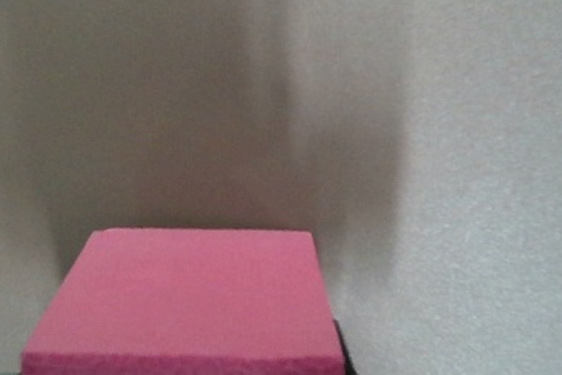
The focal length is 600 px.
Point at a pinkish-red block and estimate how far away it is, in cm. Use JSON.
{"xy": [181, 363], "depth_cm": 11.0}
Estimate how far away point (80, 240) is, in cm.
17.3
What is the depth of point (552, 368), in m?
0.160
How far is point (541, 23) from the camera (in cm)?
14.3
